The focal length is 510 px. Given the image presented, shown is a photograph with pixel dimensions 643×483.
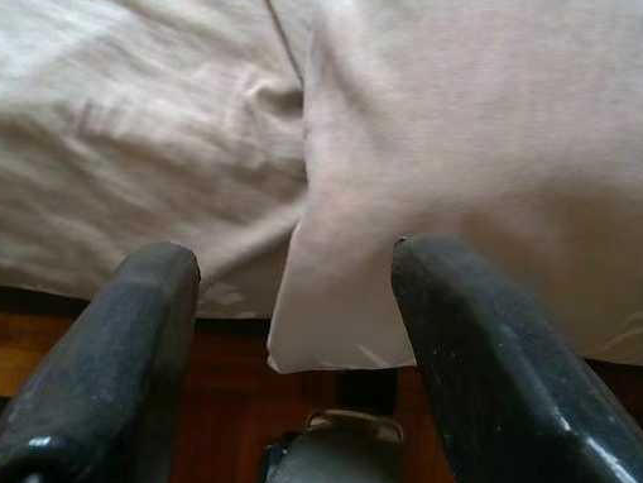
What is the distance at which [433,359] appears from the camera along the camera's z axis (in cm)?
8.7

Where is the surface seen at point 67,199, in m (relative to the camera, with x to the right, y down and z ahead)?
(-0.138, -0.023, 0.264)

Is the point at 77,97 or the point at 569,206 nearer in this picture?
the point at 569,206

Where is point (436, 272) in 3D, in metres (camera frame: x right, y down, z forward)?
(0.019, 0.005, 0.086)

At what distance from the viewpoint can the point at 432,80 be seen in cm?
15.2

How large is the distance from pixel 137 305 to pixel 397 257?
0.199 ft

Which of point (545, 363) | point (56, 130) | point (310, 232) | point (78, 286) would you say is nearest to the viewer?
point (545, 363)

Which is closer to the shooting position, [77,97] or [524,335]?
[524,335]

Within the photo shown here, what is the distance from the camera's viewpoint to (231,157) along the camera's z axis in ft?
0.805

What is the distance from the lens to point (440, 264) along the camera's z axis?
8.7 centimetres

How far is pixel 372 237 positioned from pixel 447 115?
0.049 meters

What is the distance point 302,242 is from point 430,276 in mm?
113

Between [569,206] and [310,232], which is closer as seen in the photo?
[569,206]

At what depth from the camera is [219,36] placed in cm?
23.3

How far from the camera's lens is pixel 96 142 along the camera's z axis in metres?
0.245

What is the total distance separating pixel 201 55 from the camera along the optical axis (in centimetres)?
23.3

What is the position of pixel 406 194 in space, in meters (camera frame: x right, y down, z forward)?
(0.026, -0.015, 0.160)

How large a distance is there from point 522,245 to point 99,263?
9.00 inches

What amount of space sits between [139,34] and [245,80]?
5.5 cm

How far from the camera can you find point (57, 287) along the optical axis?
1.002 ft

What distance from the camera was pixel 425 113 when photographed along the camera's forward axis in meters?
0.153

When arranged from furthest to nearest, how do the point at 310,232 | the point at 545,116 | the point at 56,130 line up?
the point at 56,130
the point at 310,232
the point at 545,116

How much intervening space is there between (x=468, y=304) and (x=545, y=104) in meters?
0.089
